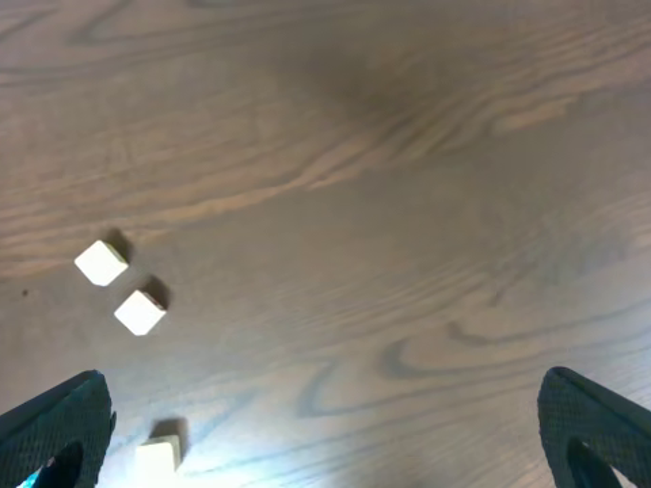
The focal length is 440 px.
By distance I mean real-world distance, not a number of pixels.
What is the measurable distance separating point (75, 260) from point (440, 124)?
0.41 meters

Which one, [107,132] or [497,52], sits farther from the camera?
[497,52]

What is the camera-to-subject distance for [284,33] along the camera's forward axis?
1.656ft

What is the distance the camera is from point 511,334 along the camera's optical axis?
0.47 m

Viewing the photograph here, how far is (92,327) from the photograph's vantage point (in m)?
0.43

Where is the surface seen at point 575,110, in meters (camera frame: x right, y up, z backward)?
(0.295, 0.157, -0.519)

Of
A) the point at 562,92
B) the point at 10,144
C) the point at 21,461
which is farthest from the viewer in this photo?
the point at 562,92

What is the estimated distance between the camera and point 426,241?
475mm

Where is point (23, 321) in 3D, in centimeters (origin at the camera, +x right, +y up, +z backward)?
(-29.8, -7.7, -42.6)

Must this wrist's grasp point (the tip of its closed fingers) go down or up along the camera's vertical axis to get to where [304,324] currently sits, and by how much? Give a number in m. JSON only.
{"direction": "down", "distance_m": 0.048}

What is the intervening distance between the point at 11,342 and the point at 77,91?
27.0 centimetres

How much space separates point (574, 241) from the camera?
49.0cm

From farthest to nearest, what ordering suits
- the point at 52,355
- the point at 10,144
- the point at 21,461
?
the point at 10,144 → the point at 52,355 → the point at 21,461

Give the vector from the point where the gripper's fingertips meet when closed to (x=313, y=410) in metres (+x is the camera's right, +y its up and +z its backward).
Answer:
(-0.009, -0.130, -0.341)

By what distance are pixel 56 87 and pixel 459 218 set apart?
462 mm

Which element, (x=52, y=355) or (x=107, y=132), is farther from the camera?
(x=107, y=132)

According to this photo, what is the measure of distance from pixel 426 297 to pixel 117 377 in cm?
32.1

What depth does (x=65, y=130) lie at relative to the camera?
463 mm

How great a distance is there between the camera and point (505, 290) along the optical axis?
1.554ft

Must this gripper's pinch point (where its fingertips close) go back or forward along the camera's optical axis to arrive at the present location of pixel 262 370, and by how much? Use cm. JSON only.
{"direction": "forward", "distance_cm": 34.4}

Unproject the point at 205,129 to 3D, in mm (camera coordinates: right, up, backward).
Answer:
(-131, 125, -476)

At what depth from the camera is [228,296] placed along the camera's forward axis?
0.45 metres

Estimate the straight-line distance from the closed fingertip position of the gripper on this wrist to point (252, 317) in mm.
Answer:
361

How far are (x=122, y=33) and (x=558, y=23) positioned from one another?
0.52 meters

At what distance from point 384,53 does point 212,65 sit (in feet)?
0.65

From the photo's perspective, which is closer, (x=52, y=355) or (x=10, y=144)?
(x=52, y=355)

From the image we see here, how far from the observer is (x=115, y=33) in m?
0.49
